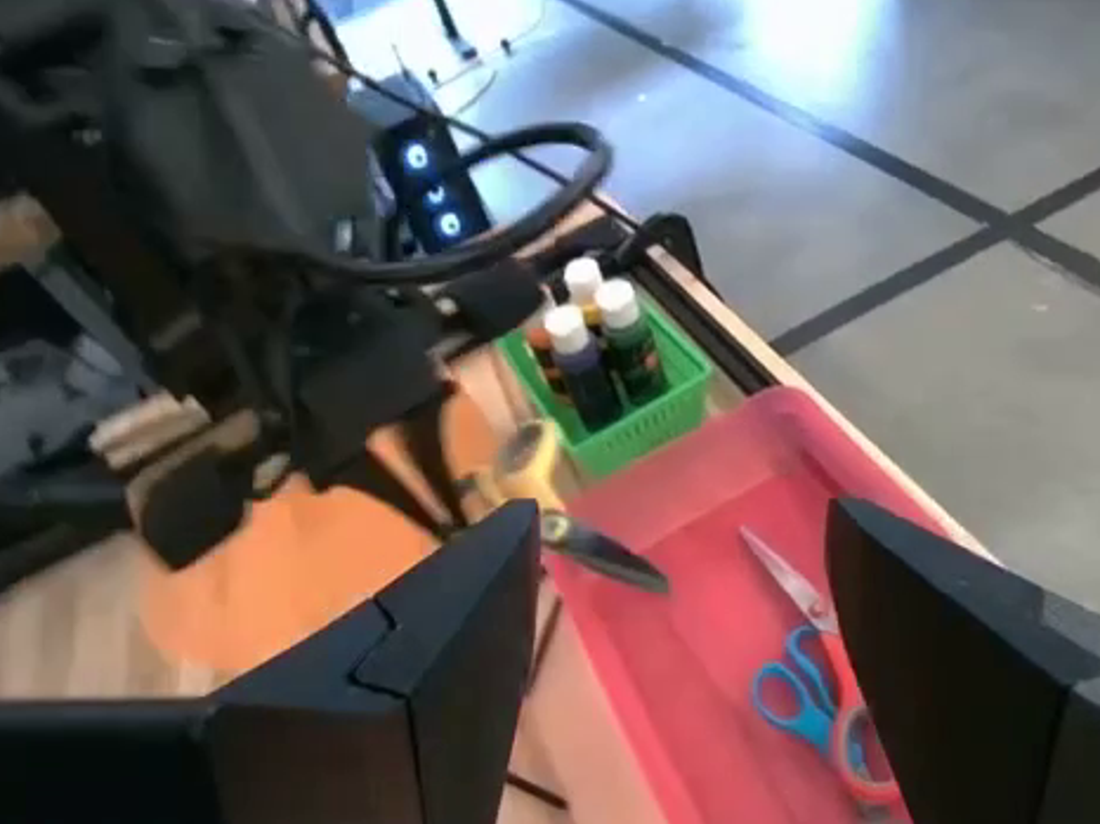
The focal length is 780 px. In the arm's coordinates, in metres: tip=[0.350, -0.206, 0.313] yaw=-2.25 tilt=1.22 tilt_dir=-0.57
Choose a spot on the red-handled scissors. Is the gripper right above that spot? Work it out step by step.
Red-handled scissors: pixel (874, 792)
Where the gripper would land: below the picture
Gap right in the picture ≈ 0.015 m
Gap up in the picture ≈ 0.075 m
Picture right, in the arm's axes = (cos(yaw), sin(yaw)) = (cos(-2.25), sin(-2.25)) = (-0.628, -0.778)
Picture up, in the arm's axes = (-sin(yaw), cos(yaw)) = (0.778, -0.628)
Move = gap right * picture right + gap up * picture up = 0.015 * (-0.628, -0.778) + 0.075 * (0.778, -0.628) = (0.049, -0.059) m
New position = tip + move = (0.350, -0.206) + (0.049, -0.059) = (0.399, -0.265) m
Distance to move = sqrt(0.049^2 + (-0.059)^2) = 0.077 m
Lined up (within 0.02 m)? 0.077 >= 0.02, so no
